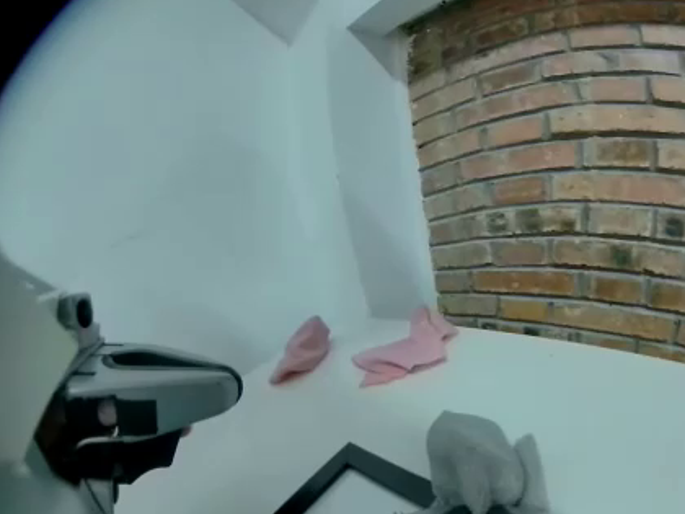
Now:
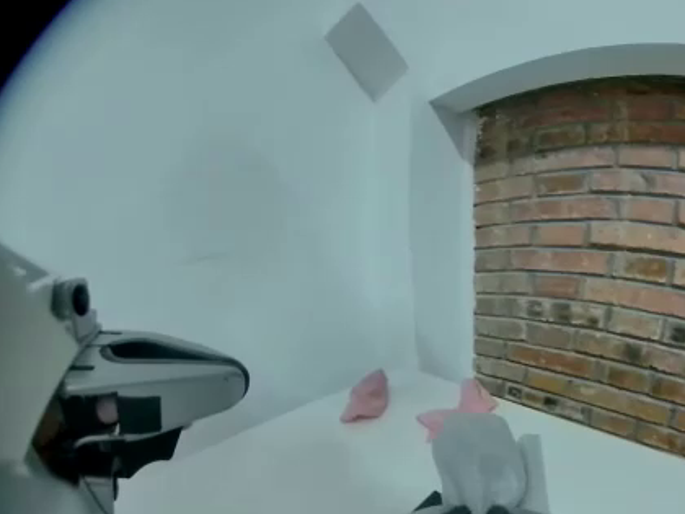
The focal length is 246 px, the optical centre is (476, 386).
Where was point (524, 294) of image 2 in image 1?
[482, 208]
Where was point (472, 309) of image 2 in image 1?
[426, 240]
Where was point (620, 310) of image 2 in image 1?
[599, 206]
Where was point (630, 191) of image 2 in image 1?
[590, 73]
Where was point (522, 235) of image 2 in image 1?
[471, 142]
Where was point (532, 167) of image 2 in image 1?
[472, 69]
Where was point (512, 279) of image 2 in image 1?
[467, 194]
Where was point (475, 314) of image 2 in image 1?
[431, 245]
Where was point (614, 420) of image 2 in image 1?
[608, 341]
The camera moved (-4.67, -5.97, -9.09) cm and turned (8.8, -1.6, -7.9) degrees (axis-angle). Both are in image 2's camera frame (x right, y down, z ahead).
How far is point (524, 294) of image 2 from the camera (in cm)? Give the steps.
Same point in image 1: (482, 208)
Lens distortion: too large to triangulate
Depth ≈ 58.0 cm
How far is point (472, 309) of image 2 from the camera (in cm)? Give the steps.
Same point in image 1: (426, 240)
Lens distortion: too large to triangulate
Depth ≈ 68.7 cm
